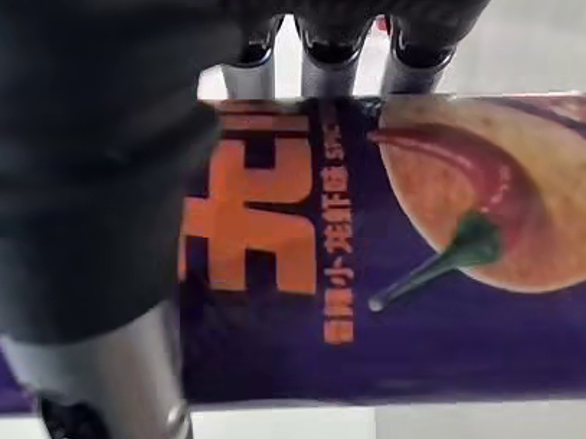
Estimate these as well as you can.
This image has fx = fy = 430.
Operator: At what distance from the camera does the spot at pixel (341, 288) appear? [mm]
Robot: I'd estimate 86mm.
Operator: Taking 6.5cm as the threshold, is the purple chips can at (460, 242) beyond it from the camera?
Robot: yes
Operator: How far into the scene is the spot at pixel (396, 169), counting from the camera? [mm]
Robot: Roughly 94mm from the viewpoint.
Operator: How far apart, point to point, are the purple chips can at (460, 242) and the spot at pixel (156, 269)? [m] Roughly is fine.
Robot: Roughly 0.06m in a straight line.
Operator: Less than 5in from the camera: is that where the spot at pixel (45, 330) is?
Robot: yes
